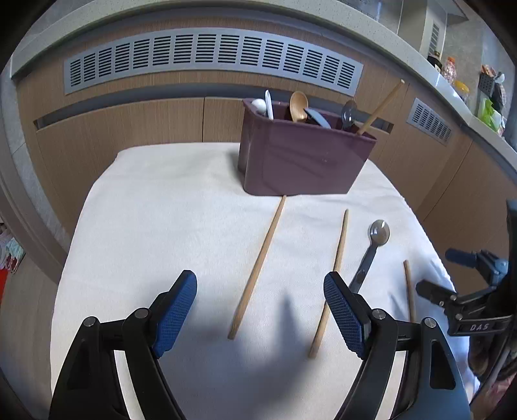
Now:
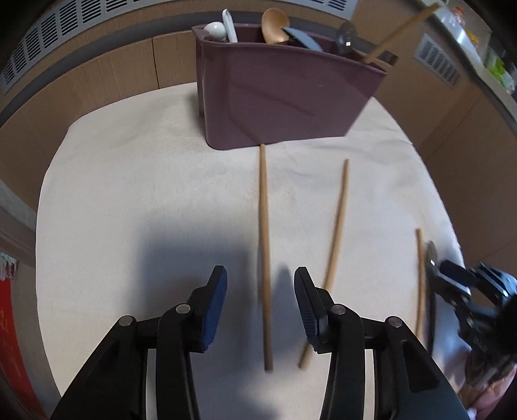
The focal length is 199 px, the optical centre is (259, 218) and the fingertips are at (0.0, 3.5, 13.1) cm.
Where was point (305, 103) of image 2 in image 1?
[317, 166]
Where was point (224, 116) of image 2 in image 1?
[259, 172]
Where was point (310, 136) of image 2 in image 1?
[319, 193]
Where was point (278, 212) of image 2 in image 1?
[295, 240]
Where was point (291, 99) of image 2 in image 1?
[308, 162]
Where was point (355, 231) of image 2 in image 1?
[352, 260]
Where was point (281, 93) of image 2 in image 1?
[300, 158]
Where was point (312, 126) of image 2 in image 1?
[321, 186]
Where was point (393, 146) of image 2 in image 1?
[387, 200]
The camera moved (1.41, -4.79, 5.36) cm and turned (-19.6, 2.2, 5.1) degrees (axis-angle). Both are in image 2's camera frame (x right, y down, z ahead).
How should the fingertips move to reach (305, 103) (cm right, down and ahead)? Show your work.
In image 1: (317, 166)
Lens distortion: too large to triangulate
Estimated depth ≈ 15.5 cm
Right of the camera ≈ 4.2 cm
Down from the camera ≈ -10.4 cm
Offset = (right, down, depth) − fingertips = (4.2, -10.4, 15.5) − (0.0, 3.5, 13.1) = (4.2, -13.9, 2.4) cm
Is that point where the fingertips would close? no
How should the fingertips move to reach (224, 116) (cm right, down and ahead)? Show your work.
In image 1: (259, 172)
Lens distortion: too large to triangulate
Estimated depth ≈ 14.5 cm
Right of the camera ≈ -2.8 cm
Down from the camera ≈ -8.3 cm
Offset = (right, down, depth) − fingertips = (-2.8, -8.3, 14.5) − (0.0, 3.5, 13.1) = (-2.8, -11.8, 1.4) cm
Is that point where the fingertips would close? no
